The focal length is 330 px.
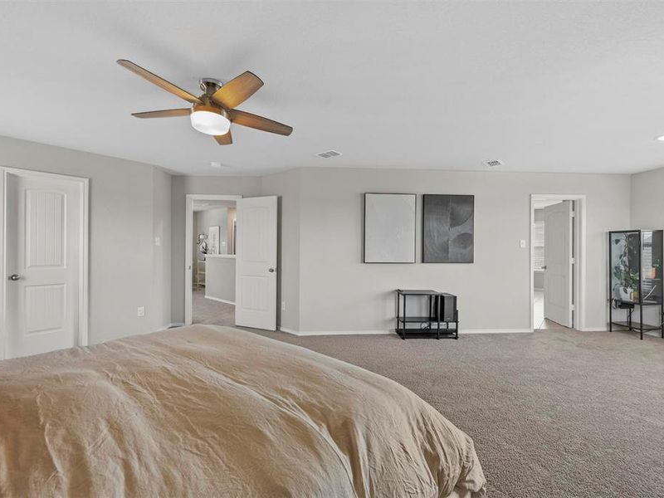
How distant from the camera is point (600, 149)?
3867 millimetres

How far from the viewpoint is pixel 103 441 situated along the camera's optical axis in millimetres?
932

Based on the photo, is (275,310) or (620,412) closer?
(620,412)

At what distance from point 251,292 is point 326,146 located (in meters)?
2.57

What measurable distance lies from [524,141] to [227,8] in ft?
10.7

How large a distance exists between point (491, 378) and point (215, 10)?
356cm

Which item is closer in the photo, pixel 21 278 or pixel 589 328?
pixel 21 278

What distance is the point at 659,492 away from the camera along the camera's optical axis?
5.77 ft

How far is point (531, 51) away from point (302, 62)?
1.32 m

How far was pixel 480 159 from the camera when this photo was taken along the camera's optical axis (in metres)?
4.32

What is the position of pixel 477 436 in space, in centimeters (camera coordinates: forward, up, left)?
(220, -124, -96)

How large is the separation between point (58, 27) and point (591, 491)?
3681 mm

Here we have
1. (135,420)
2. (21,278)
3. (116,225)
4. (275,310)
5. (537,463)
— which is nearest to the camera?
(135,420)

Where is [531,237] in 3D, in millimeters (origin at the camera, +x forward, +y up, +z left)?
(4986, 166, -2974)

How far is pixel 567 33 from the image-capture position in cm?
176

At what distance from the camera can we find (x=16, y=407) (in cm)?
107

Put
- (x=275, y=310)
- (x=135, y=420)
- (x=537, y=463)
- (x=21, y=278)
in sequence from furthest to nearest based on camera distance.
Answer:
(x=275, y=310)
(x=21, y=278)
(x=537, y=463)
(x=135, y=420)

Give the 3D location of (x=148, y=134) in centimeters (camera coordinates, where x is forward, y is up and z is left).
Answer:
(329, 116, 185)

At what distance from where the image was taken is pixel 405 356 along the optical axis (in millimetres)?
3829

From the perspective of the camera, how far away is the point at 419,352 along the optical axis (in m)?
3.99

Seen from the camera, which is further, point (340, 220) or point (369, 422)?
point (340, 220)

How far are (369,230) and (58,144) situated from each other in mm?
3881

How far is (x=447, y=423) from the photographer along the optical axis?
140cm
